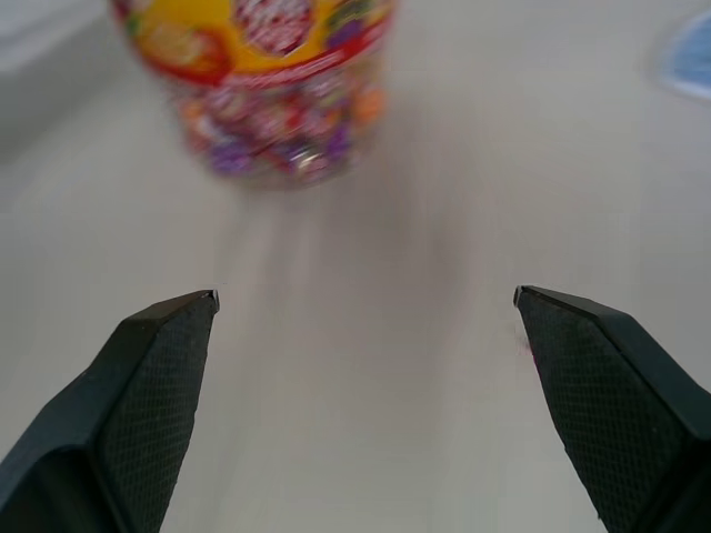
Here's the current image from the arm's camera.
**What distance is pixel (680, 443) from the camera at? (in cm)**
5.6 cm

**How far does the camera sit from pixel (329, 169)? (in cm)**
25.0 cm

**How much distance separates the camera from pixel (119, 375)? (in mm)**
63 mm

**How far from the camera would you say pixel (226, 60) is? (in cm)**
18.7 cm

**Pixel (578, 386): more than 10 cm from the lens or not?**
No

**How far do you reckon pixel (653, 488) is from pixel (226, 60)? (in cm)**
19.8 cm

